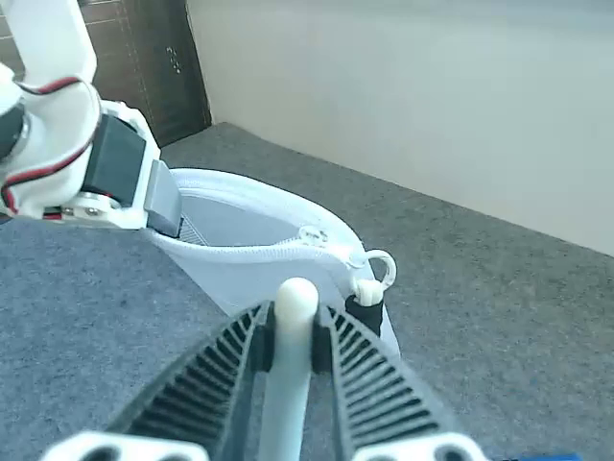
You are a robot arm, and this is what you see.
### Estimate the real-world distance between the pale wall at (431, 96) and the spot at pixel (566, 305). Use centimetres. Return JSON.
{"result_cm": 26.2}

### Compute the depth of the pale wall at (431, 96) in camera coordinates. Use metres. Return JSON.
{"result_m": 0.495}

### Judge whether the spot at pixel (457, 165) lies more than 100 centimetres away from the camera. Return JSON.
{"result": false}

